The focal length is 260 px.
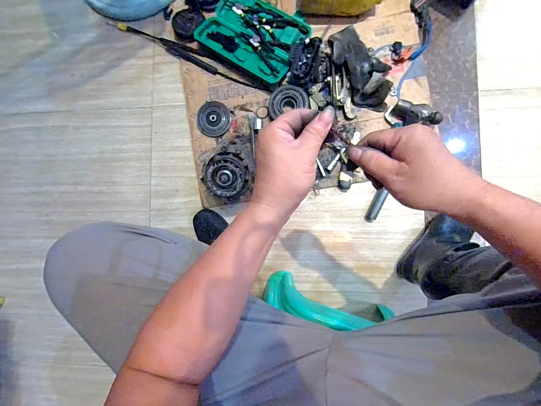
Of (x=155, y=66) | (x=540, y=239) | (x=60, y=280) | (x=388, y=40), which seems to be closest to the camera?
(x=540, y=239)

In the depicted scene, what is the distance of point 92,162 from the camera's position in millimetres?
853

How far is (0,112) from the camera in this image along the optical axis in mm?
889

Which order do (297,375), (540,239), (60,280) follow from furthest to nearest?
1. (297,375)
2. (60,280)
3. (540,239)

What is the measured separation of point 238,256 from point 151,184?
656 millimetres

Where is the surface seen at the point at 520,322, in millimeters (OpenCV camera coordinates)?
(281, 135, 289)

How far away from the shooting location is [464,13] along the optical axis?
0.72m

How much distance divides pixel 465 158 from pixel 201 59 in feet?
2.69

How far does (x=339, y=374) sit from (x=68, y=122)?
1059mm

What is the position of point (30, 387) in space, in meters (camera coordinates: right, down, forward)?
(-0.726, 0.560, 0.777)

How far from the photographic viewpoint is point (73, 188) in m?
0.85

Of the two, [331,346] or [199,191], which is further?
[199,191]

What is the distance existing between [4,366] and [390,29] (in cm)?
154.1

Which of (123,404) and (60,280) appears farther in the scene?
(60,280)

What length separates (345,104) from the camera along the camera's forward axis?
28.53 inches

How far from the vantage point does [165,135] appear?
0.82 m

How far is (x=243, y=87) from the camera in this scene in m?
0.79

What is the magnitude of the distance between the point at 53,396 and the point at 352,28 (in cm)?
141.6

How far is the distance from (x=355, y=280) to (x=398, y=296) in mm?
122

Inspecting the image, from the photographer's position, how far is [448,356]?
322mm

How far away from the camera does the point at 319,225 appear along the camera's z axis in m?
0.74

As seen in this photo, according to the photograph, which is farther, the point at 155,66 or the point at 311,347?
the point at 155,66

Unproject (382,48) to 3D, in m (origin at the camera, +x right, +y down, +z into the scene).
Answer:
(0.319, -0.442, 0.733)
